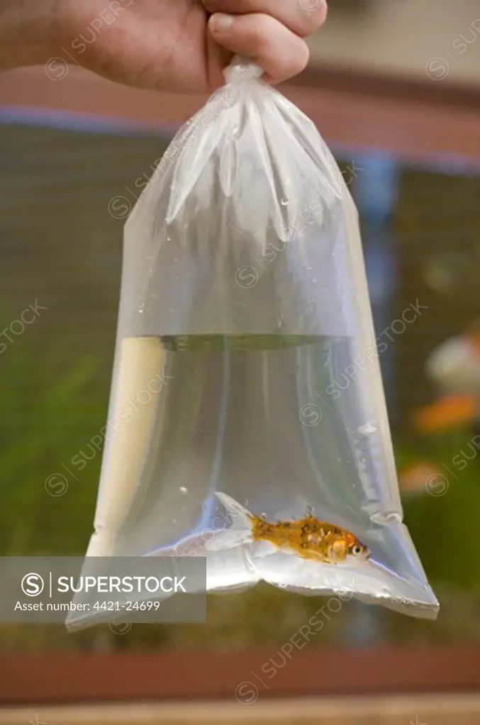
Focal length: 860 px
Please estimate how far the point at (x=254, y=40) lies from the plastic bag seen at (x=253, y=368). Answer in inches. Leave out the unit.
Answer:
6.7
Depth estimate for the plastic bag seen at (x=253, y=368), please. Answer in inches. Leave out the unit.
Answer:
18.1
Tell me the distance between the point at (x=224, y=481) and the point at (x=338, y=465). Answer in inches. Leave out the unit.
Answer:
2.4
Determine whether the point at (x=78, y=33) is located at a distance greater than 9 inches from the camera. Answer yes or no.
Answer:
yes
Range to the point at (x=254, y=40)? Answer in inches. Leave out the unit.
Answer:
17.6
